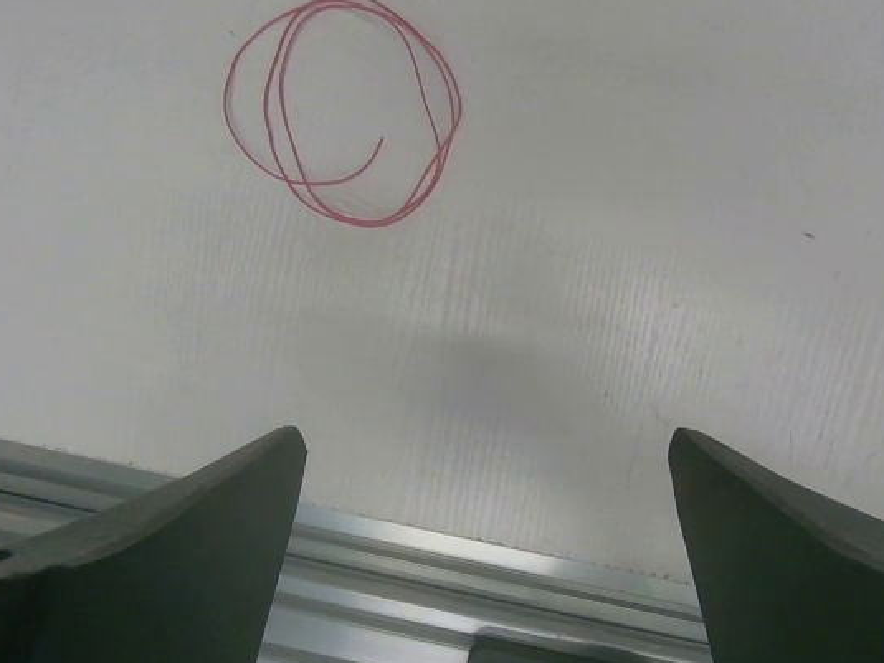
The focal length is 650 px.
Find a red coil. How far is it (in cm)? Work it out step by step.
Location: (342, 0)
Edge pixels: (284, 183), (412, 24)
Apparent span = √((412 - 284)² + (183 - 24)²) = 204 px
Real span ≈ 9.8 cm
Distance = focal length × real span / apparent span = 650 × 9.8 / 204 = 31.2 cm
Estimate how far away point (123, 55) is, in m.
0.32
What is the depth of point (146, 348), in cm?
33.0
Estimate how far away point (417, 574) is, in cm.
33.6
